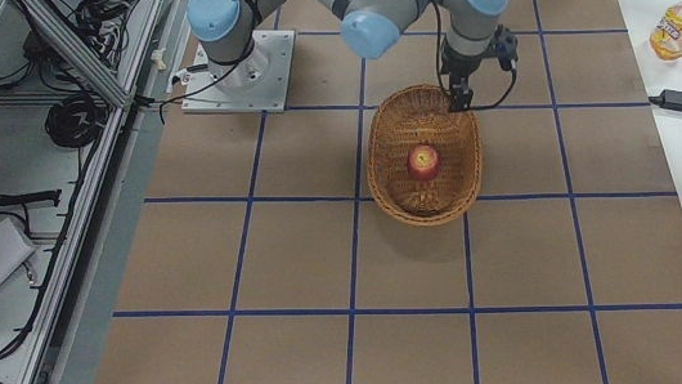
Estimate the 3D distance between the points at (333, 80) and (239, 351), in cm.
64.8
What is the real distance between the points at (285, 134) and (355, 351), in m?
0.516
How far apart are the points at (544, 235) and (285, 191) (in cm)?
58.2
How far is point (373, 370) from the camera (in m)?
0.893
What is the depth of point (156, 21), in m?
2.226
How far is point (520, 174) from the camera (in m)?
1.089
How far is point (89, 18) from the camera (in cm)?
215.7
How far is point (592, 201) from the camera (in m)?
1.055
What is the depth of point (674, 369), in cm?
88.9
